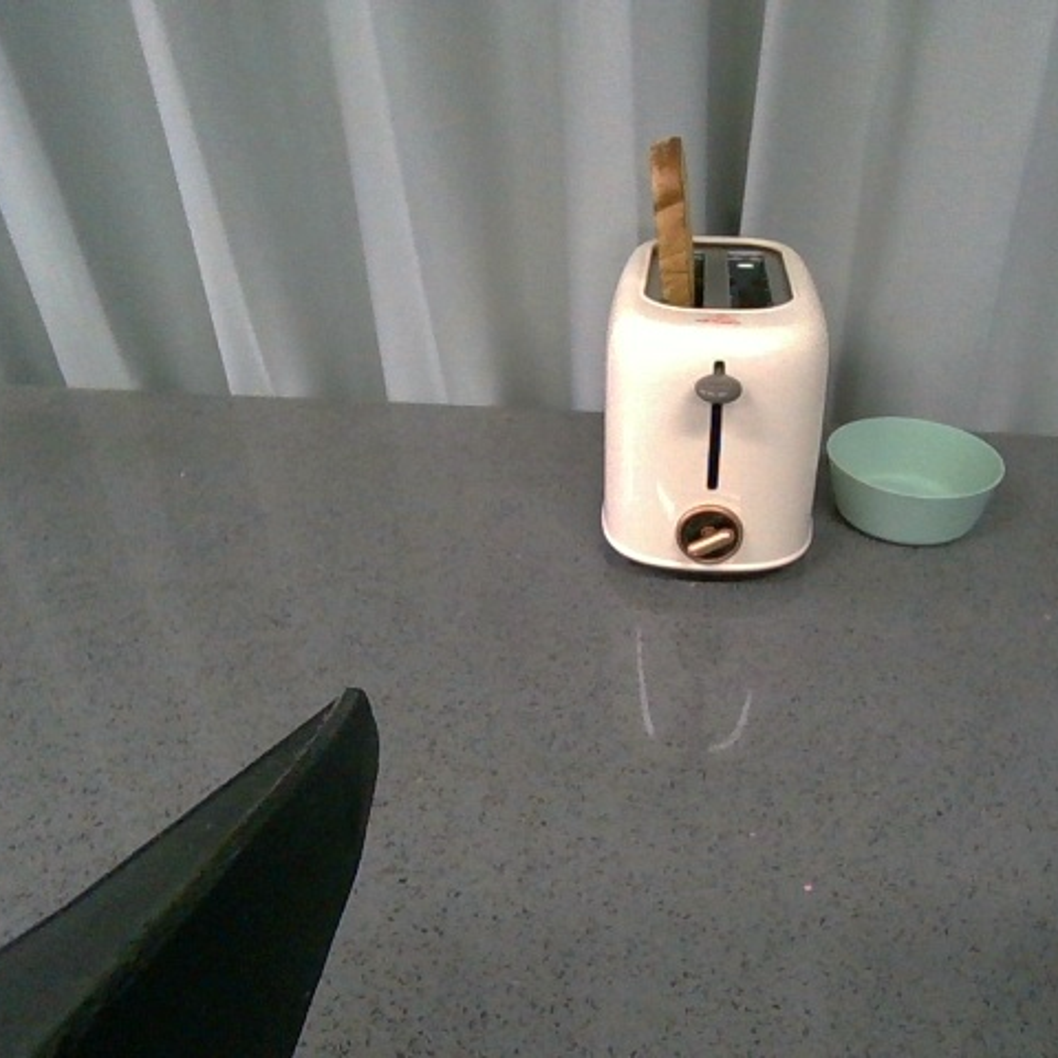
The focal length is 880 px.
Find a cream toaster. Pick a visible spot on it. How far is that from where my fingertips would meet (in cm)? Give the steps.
Where the fingertips would meet: pixel (718, 727), depth ≈ 10.2 cm
Cream toaster: pixel (717, 384), depth ≈ 46.0 cm
Forward = object depth − fingertip depth = 46.0 − 10.2 = 35.8 cm
Right of the fingertips ≈ 3.1 cm
Down from the fingertips ≈ -10.3 cm
Straight-line distance = √(forward² + right² + down²) = √(35.8² + 3.1² + (-10.3)²) = 37.4 cm
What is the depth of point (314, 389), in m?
0.803
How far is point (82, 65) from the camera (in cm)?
66.5
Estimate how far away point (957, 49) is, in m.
0.594
